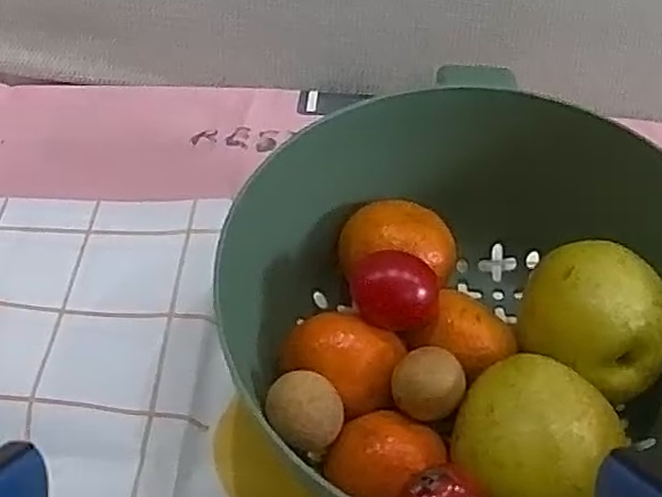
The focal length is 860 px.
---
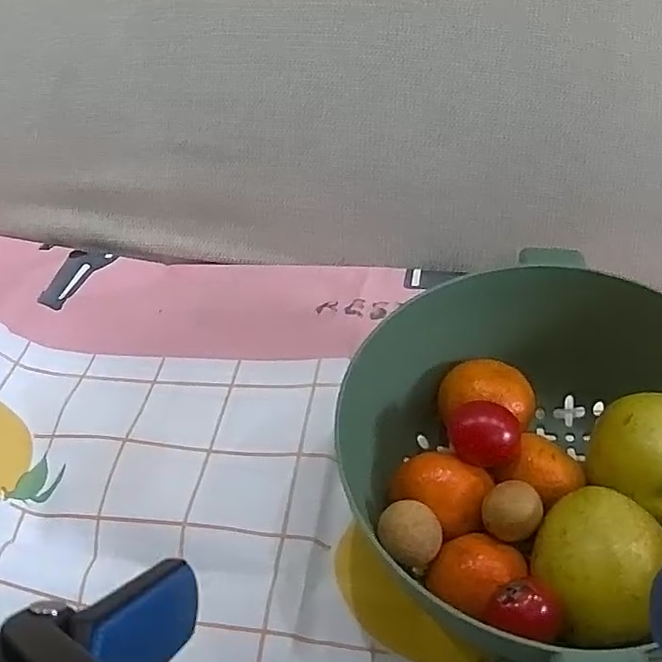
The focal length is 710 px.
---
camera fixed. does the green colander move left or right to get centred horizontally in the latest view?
left
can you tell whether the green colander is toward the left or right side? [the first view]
right
